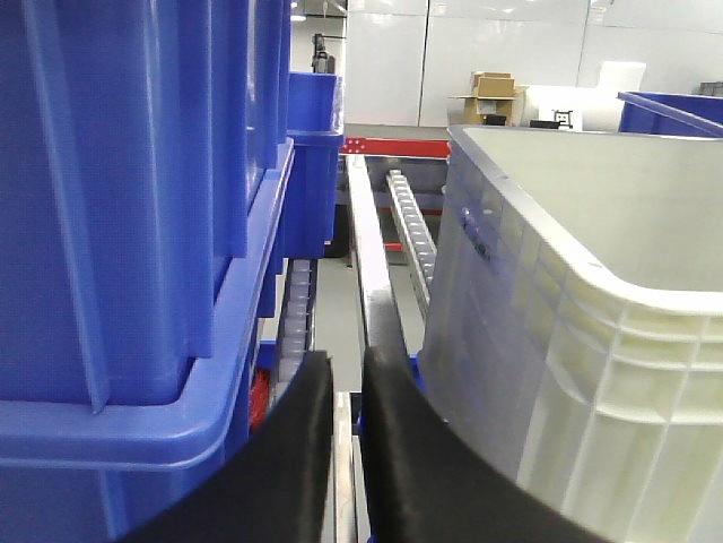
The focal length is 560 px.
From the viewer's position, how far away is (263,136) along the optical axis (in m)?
0.508

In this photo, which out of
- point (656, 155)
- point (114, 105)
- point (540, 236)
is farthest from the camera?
point (656, 155)

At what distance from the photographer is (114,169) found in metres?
0.189

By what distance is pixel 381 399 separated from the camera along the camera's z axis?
3.70 inches

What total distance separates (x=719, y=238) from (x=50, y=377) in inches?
21.16

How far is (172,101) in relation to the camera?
0.203m

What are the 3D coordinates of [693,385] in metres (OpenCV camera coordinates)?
(0.135, 0.055, 0.219)

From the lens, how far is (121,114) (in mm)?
182

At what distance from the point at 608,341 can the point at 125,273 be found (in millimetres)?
179

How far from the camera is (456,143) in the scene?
1.292 feet

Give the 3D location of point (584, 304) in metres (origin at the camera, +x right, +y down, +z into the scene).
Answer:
(0.090, 0.023, 0.213)

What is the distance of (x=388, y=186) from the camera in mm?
1095

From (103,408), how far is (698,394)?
0.230m

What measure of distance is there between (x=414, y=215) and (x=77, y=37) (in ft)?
2.561

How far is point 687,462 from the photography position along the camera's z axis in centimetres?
23.7

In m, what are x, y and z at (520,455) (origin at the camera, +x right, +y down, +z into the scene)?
(0.084, 0.101, 0.272)

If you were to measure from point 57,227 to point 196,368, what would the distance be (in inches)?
3.10

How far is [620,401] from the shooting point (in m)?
0.225

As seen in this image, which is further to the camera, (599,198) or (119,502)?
(599,198)

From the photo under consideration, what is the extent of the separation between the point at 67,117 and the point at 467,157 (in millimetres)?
255

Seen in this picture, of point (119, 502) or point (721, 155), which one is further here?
point (721, 155)

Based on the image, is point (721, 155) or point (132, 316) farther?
point (721, 155)

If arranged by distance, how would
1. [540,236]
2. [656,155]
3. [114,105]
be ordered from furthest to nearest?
[656,155]
[540,236]
[114,105]
